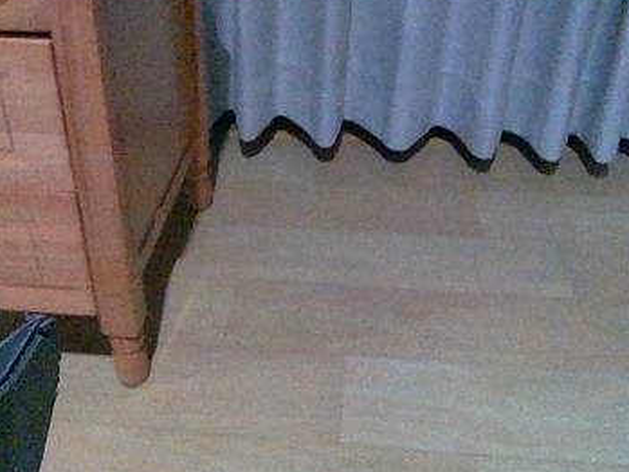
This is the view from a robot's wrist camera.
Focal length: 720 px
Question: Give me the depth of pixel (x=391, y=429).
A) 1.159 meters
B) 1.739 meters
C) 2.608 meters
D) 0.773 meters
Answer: D

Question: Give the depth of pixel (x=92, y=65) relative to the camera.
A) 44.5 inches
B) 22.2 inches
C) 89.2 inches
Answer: B

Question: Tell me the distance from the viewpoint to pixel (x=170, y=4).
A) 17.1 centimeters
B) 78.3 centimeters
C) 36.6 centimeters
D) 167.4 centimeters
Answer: B

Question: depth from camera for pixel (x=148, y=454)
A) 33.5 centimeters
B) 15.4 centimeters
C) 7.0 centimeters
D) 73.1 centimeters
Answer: D

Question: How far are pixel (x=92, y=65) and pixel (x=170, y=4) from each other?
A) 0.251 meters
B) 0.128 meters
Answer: A

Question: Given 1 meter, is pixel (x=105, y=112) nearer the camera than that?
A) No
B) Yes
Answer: B

